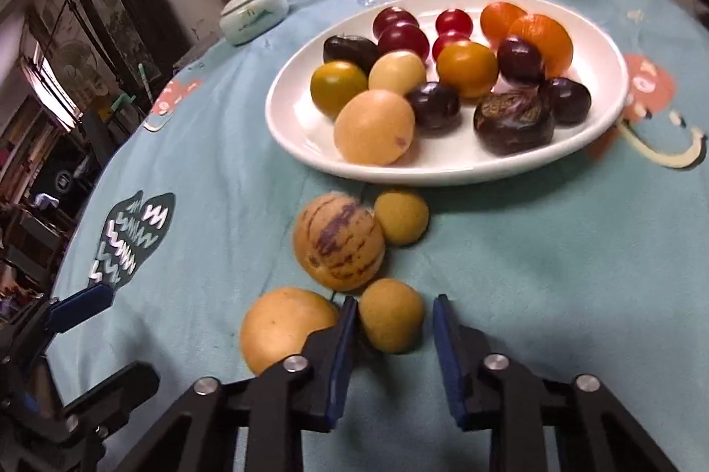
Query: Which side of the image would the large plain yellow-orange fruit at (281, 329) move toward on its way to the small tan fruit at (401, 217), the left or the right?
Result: right
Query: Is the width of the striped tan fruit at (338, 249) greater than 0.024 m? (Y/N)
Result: Y
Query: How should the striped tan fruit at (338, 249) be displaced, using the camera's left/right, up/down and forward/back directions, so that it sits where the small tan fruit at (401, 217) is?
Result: 0.024 m to the right; 0.013 m up; 0.019 m forward
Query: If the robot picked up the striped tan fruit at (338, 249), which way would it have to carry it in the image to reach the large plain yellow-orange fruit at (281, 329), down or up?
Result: down
